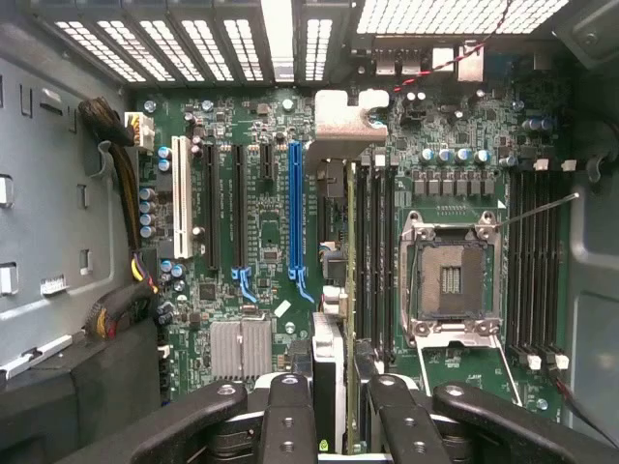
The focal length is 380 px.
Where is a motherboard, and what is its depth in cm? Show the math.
Position in the image: (246, 229)
Edges: (144, 238), (567, 238)
Apparent span = 567 - 144 = 423 px
Physical span ≈ 31.7 cm
Depth = focal length × physical span / apparent span = 380 × 31.7 / 423 = 28.5 cm
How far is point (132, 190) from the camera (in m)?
0.267
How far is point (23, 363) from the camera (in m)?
0.167
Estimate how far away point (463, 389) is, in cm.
10.1
